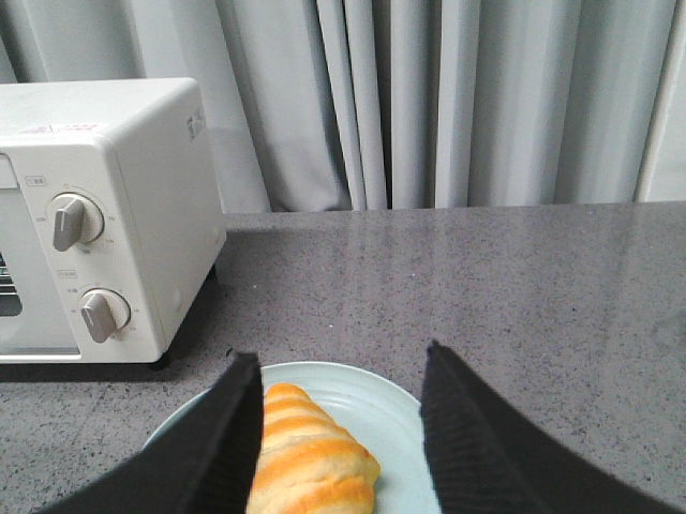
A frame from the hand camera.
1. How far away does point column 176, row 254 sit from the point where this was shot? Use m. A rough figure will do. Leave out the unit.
0.44
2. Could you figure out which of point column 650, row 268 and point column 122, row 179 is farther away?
point column 650, row 268
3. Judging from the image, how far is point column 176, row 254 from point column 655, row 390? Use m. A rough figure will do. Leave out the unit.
0.39
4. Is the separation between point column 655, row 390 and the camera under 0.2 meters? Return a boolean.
false
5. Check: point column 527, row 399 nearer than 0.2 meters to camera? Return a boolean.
false
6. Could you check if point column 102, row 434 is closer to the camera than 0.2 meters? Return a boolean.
false
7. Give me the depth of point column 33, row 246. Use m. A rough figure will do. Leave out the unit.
0.37
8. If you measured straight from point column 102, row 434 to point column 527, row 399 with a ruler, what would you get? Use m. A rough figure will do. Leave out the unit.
0.31
